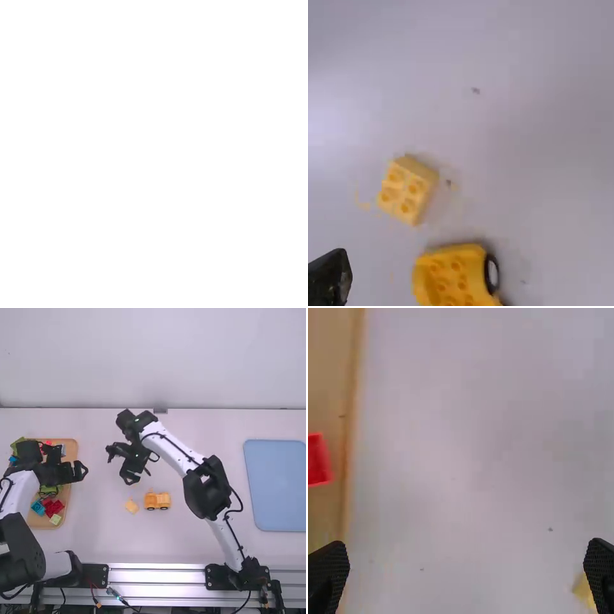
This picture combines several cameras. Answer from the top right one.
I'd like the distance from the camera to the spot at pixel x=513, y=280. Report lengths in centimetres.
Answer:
20.9
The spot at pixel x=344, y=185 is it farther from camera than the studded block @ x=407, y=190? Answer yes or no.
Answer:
yes
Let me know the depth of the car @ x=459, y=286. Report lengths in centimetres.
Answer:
19.5
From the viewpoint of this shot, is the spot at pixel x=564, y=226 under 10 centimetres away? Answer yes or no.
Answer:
no
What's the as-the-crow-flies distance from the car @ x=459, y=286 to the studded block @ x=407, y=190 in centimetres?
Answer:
7.6
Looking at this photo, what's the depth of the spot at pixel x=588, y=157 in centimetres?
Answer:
17.2
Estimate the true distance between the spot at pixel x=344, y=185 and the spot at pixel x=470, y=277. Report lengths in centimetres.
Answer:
12.5
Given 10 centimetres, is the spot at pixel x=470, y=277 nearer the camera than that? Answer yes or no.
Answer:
no
